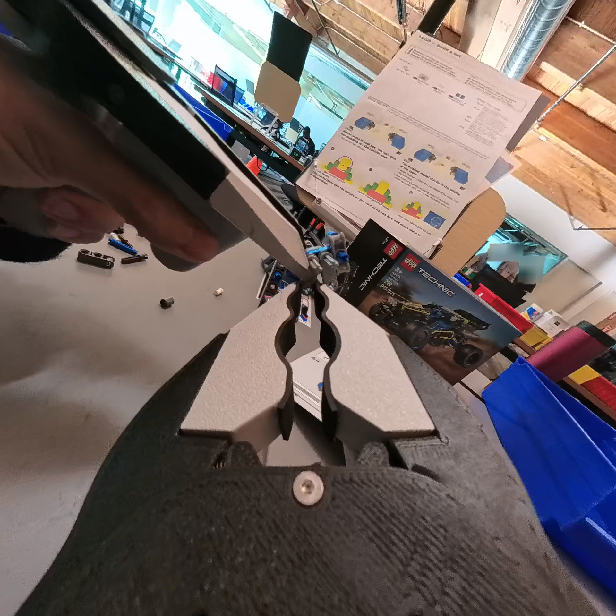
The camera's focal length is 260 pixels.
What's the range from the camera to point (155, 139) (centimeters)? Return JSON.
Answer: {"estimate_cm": 9}
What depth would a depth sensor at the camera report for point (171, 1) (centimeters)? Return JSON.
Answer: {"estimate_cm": 419}
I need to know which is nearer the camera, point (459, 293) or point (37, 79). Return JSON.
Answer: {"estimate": "point (37, 79)"}
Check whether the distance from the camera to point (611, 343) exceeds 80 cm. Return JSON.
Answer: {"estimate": false}
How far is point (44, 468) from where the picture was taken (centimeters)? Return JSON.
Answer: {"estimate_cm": 11}
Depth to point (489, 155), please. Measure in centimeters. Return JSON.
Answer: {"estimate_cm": 47}
